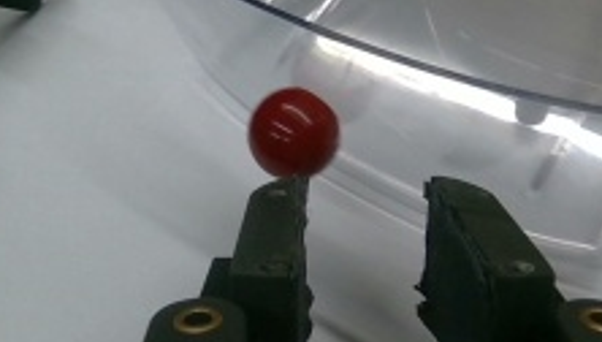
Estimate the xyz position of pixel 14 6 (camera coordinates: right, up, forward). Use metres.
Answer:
(-0.092, 0.052, 0.193)

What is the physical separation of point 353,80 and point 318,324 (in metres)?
0.071

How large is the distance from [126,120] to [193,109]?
0.020 metres

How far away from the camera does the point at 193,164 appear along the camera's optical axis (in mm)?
156

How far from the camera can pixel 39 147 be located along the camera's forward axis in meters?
0.167

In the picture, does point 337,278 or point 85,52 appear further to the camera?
point 85,52

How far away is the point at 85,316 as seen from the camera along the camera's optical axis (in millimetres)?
134

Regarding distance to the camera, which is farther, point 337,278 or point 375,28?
point 375,28

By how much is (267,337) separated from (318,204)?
73 millimetres

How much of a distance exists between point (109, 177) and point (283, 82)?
54 mm

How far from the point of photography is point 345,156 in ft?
0.491

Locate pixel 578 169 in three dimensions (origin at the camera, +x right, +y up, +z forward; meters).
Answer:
(0.066, 0.000, 0.137)

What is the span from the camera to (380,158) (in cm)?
14.7

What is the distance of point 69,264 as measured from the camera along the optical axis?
14.3 cm

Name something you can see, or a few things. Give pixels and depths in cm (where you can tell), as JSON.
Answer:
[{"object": "small red knob", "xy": [296, 131], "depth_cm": 11.0}, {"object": "clear curved lid", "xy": [505, 14]}]

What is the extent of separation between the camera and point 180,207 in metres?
0.148

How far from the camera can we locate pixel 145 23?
0.192 m

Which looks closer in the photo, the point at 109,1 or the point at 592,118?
the point at 592,118
